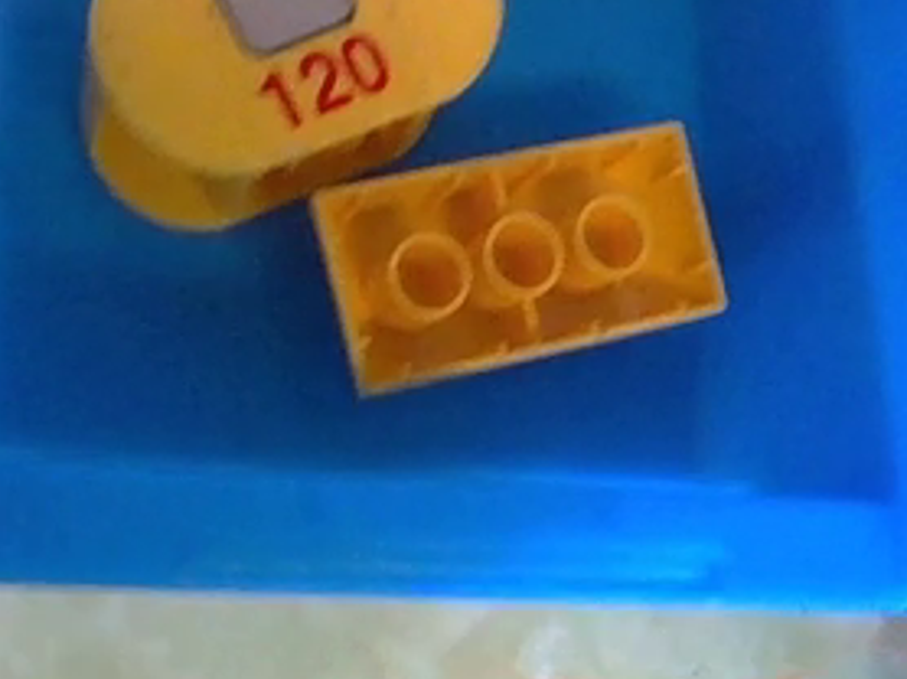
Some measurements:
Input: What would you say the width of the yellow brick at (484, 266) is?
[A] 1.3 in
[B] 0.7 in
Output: A
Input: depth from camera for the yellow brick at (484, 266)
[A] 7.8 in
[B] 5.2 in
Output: A
